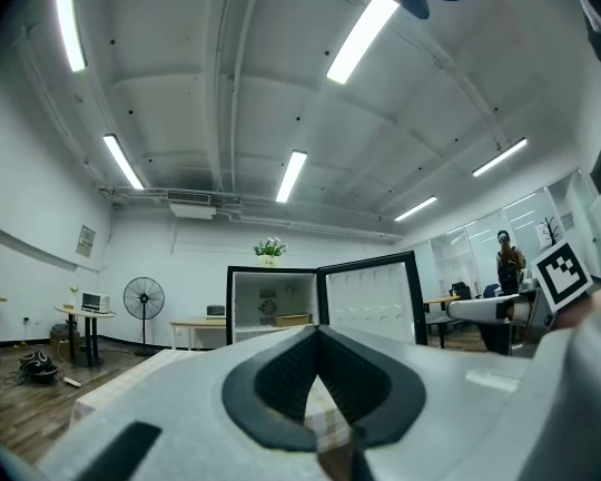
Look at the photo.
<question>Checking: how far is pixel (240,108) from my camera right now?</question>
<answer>2.06 meters</answer>
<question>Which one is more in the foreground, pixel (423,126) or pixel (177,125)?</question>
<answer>Pixel (177,125)</answer>
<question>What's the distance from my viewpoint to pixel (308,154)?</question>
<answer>3.07 meters</answer>
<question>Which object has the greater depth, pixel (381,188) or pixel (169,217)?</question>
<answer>Pixel (381,188)</answer>
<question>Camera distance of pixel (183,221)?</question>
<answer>3.58 meters</answer>
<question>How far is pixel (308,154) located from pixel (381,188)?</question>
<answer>2.26 meters</answer>
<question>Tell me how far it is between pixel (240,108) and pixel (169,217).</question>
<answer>3.01 meters</answer>
